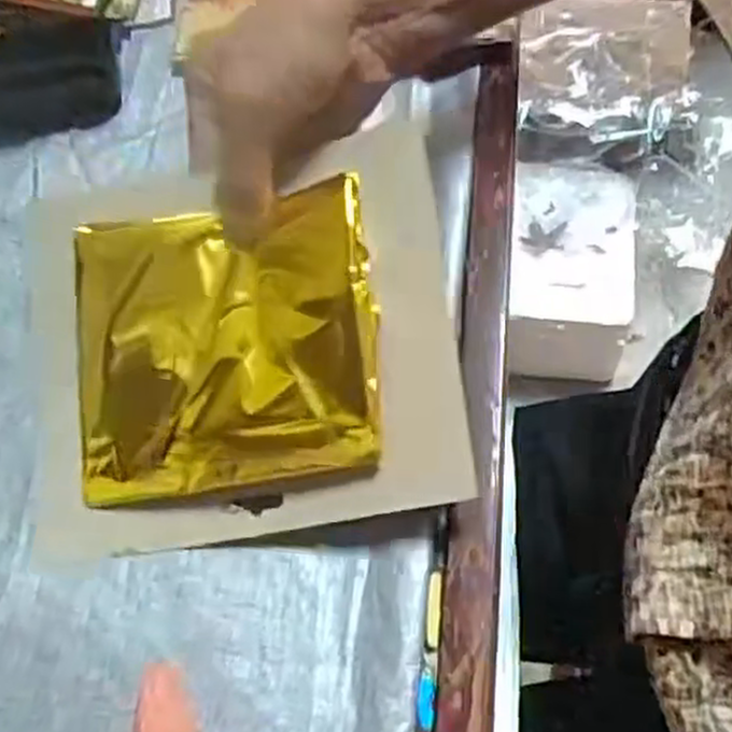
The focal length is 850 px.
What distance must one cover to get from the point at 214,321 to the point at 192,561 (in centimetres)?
10.3

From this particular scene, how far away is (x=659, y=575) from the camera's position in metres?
0.32

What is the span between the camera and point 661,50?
1.04 metres

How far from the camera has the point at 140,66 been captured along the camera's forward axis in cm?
49.6

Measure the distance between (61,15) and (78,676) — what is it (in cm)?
35.7

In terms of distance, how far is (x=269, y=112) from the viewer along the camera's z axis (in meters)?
0.37

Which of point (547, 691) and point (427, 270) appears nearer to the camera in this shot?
point (427, 270)

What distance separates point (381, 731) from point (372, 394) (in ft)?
0.42

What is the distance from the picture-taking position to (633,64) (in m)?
1.04

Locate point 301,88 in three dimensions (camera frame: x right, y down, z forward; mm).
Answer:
(-27, -119, 364)

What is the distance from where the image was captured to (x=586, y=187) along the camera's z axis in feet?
3.46

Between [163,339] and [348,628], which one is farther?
[163,339]

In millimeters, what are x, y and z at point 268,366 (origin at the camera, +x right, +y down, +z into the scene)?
(-40, 0, 364)

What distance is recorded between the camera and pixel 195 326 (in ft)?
1.26

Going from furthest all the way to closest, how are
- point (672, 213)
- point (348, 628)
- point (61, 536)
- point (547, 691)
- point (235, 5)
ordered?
point (672, 213)
point (547, 691)
point (235, 5)
point (61, 536)
point (348, 628)

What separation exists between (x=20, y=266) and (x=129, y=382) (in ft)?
0.36

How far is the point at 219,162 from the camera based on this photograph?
15.21 inches

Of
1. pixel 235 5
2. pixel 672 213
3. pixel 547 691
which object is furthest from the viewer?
pixel 672 213

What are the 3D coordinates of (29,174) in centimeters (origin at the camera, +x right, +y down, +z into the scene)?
(-17.7, -10.2, 46.8)

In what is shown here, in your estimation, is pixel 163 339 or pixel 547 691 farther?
pixel 547 691

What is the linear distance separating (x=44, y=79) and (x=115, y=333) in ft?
0.64

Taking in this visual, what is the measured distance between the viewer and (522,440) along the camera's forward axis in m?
0.57

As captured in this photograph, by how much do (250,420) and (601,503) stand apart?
29.3 centimetres
